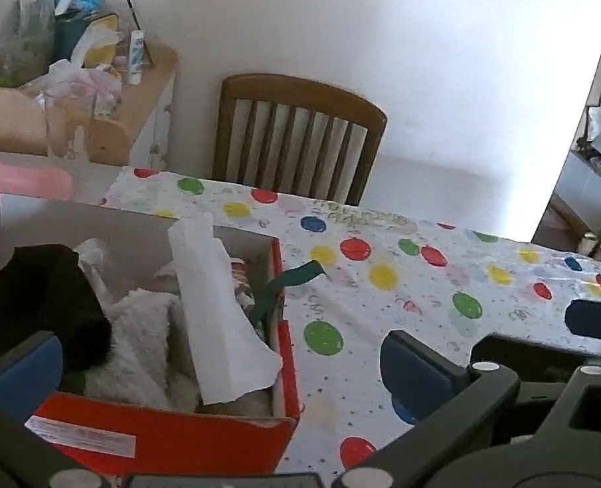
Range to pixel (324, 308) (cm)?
57.1 cm

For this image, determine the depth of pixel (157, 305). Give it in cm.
31.8 cm

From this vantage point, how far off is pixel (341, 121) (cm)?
132.5 cm

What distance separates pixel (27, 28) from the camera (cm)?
72.6 cm

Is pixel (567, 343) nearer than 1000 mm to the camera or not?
yes

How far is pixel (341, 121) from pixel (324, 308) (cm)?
86.0 cm

